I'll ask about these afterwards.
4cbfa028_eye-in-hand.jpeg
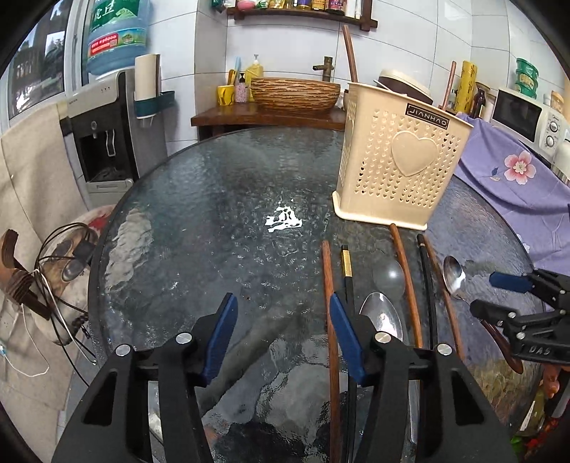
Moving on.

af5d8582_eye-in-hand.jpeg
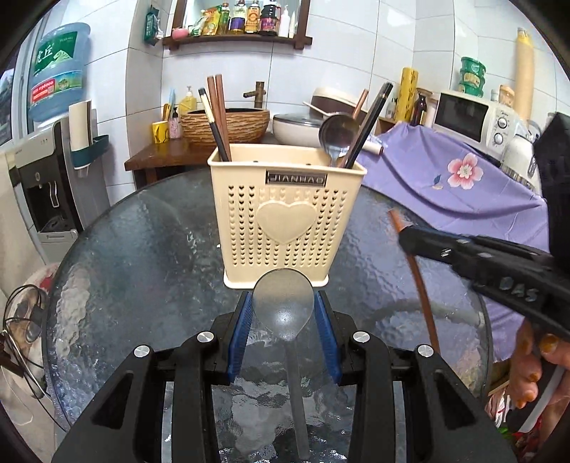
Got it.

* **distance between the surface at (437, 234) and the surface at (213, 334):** 137 millimetres
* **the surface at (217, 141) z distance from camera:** 197 millimetres
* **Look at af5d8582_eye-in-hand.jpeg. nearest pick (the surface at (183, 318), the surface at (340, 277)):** the surface at (183, 318)
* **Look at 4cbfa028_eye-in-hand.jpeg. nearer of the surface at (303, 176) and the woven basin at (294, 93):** the surface at (303, 176)
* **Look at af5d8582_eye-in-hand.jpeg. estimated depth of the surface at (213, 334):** 79 millimetres
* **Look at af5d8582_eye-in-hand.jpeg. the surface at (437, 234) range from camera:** 115 millimetres
